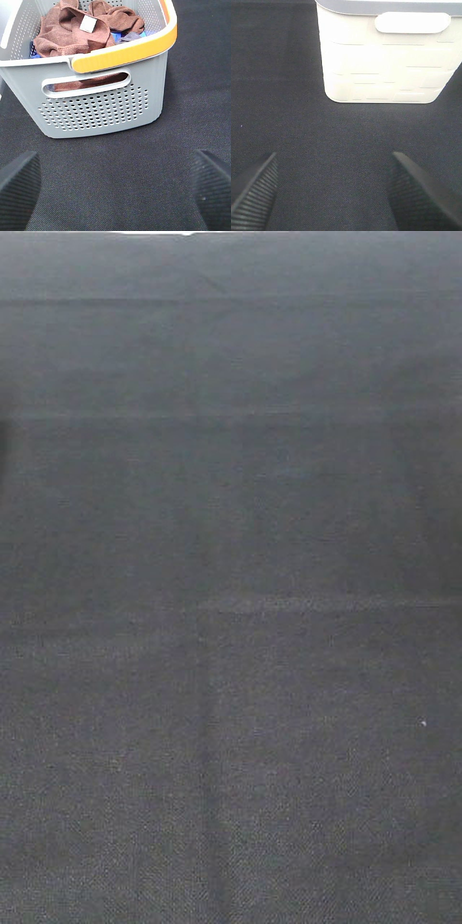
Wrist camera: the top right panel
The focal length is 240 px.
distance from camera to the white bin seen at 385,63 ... 0.366 m
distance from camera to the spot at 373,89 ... 0.418 m
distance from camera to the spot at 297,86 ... 0.466 m
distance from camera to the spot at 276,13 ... 0.610 m
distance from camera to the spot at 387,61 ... 0.363 m
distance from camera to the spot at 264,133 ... 0.400 m
